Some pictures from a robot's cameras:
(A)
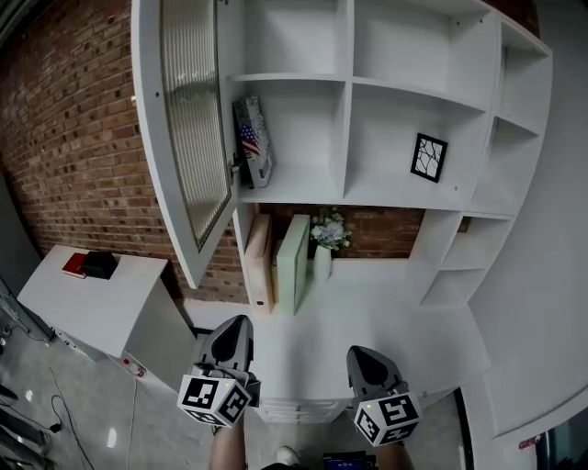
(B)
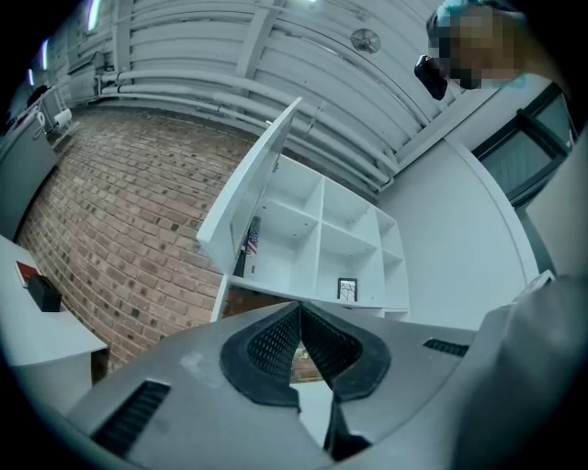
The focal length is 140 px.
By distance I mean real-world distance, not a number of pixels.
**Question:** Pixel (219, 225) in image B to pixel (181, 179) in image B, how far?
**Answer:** 90.0 cm

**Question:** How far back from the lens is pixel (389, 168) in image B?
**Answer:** 115.9 cm

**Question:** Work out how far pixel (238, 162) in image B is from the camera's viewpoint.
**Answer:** 91.6 cm

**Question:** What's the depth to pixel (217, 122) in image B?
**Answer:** 100.4 cm

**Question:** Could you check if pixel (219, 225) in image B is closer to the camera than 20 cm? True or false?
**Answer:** true

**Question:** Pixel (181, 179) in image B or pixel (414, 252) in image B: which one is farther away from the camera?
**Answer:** pixel (414, 252) in image B

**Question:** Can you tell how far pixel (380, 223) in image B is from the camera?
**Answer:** 97.0 cm

